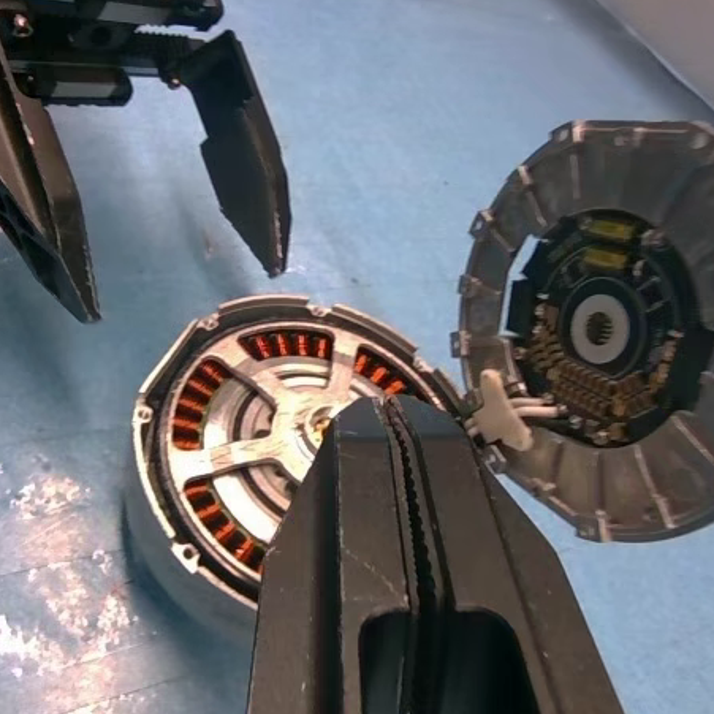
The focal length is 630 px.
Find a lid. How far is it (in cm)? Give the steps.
Pixel: (638, 282)
Edge pixels: (636, 122), (636, 540)
Size in the image = 540 - 122 = 418 px
Physical size ≈ 8.6 cm
Distance from the camera = focal length × physical size / size in the image = 630 × 8.6 / 418 = 13.0 cm
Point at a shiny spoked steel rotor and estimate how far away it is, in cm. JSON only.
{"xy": [236, 409], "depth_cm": 16.1}
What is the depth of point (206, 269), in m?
0.234
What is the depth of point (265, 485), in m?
0.151
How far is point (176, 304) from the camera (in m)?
0.218
